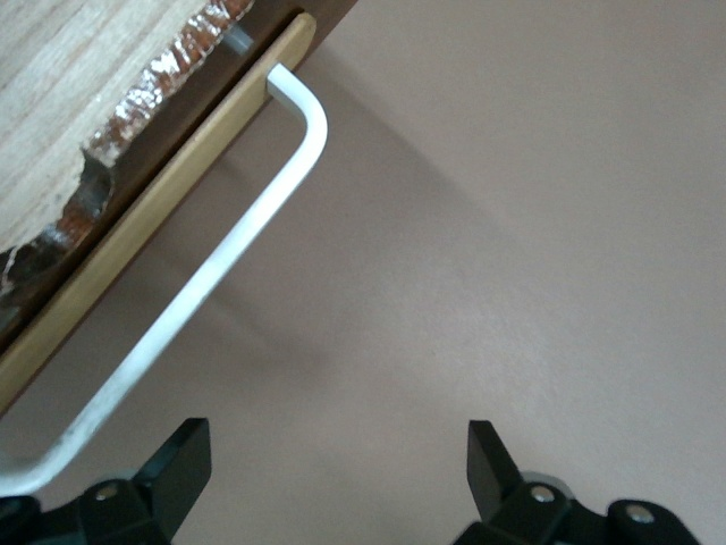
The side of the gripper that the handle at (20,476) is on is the left.
